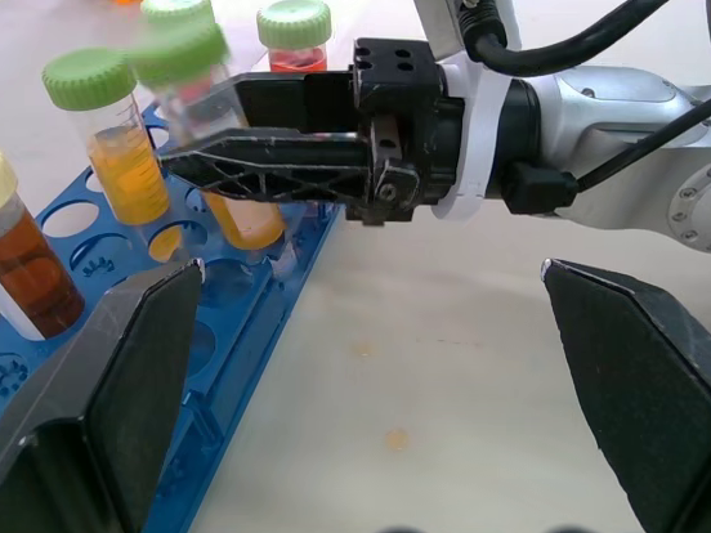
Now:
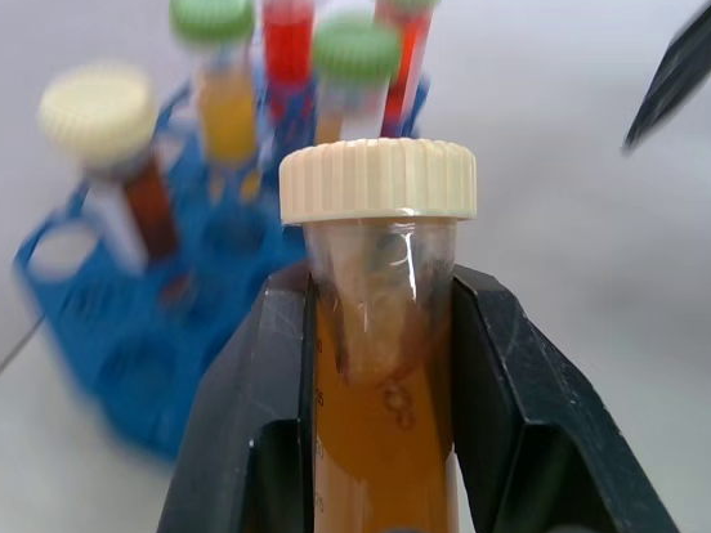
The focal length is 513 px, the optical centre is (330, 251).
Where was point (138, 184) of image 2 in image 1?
[7, 255]
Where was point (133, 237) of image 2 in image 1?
[17, 311]
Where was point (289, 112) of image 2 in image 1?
hidden
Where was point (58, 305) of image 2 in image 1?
out of view
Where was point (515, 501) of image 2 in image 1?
on the gripper
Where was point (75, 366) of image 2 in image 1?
out of view
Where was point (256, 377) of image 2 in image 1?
on the gripper
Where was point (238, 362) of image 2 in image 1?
on the gripper
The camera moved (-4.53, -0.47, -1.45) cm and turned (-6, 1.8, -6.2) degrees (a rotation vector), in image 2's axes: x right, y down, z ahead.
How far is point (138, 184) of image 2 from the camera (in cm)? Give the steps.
Same point in image 1: (7, 255)
Lens distortion: small
Without the rotation = (7, 255) rotated by (6, -1.8, 6.2) degrees = (-14, 164)
Disparity in x = -14 − 138 = -152 px
Pixels from centre = -14 − 330 = -344 px
Depth = (focal length × move right − pixels from centre × move ahead) ÷ disparity = (513 × (-4.53) − (-344) × (-1.45)) ÷ (-152) = (-2323.89 − 498.8) ÷ (-152) = -2822.69 ÷ (-152) = 18.6 cm
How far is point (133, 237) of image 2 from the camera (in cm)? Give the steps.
Same point in image 1: (17, 311)
Lens distortion: small
Without the rotation = (17, 311) rotated by (6, -1.8, 6.2) degrees = (-6, 222)
Disparity in x = -6 − 133 = -139 px
Pixels from centre = -6 − 330 = -336 px
Depth = (focal length × move right − pixels from centre × move ahead) ÷ disparity = (513 × (-4.53) − (-336) × (-1.45)) ÷ (-139) = (-2323.89 − 487.2) ÷ (-139) = -2811.09 ÷ (-139) = 20.2 cm
